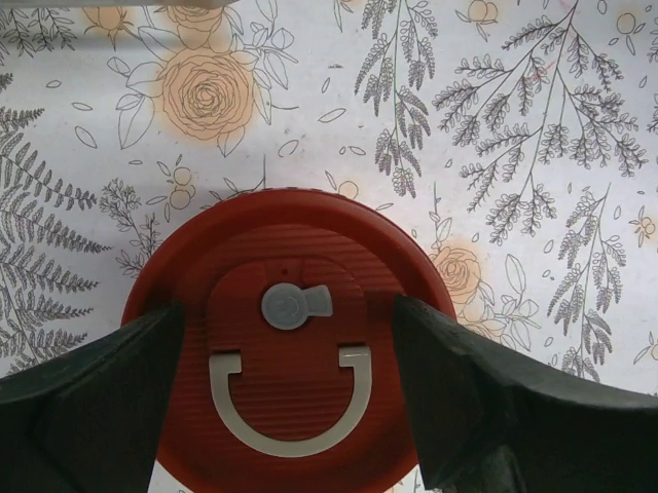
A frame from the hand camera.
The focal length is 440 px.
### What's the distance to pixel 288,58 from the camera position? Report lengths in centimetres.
19.6

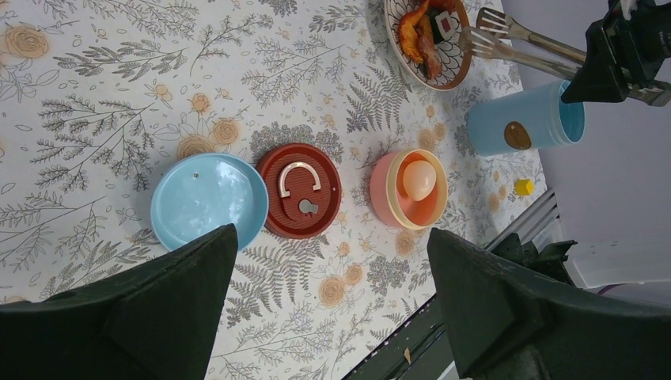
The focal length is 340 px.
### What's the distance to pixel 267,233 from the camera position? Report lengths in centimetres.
39.8

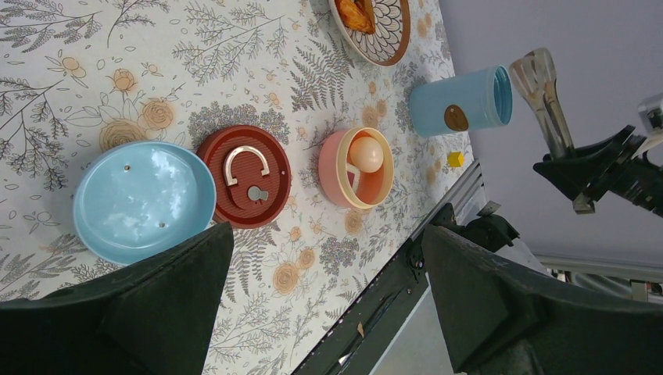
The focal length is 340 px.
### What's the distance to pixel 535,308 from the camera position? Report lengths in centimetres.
6.8

